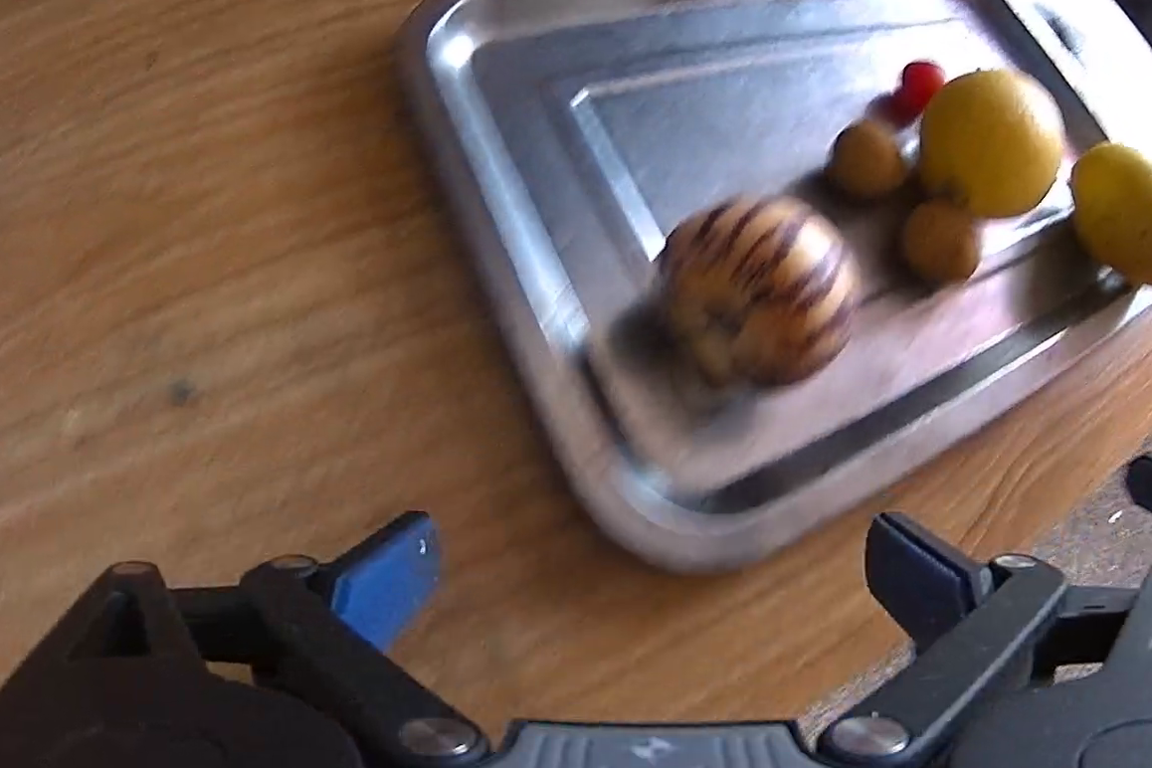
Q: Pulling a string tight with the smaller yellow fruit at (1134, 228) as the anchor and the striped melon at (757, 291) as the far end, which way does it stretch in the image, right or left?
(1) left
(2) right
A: 1
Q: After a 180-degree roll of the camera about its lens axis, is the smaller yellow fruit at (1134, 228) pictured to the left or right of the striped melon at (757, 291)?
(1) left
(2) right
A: 1
